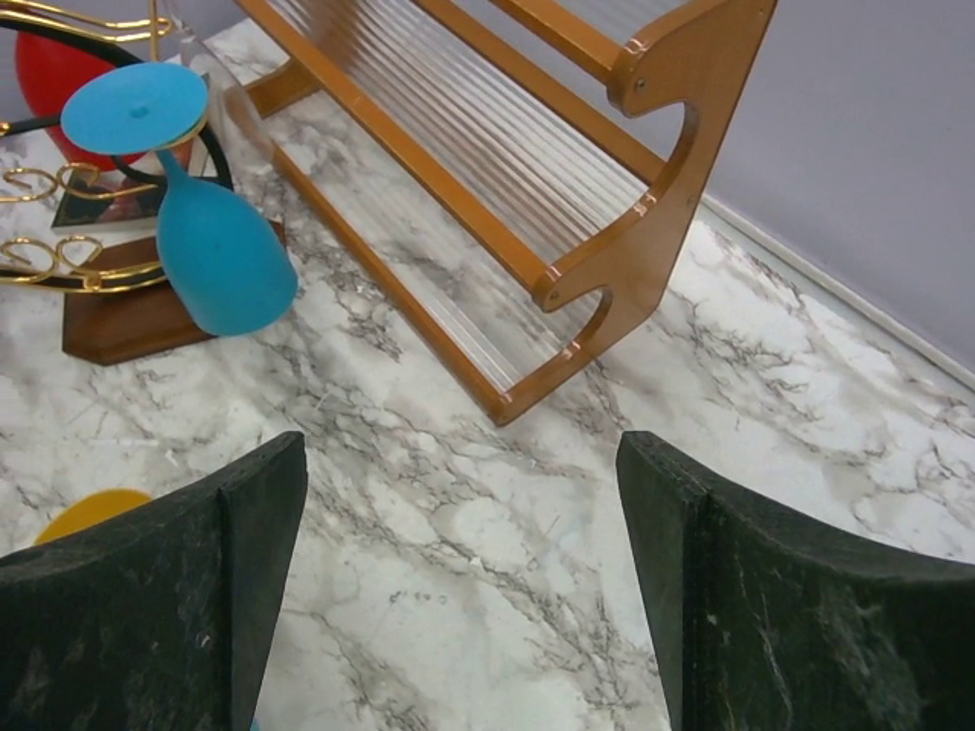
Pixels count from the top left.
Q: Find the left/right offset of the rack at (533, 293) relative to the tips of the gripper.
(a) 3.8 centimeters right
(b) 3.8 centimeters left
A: (a) 3.8 centimeters right
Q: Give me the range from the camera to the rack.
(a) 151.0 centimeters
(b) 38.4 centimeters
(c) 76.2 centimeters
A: (b) 38.4 centimeters
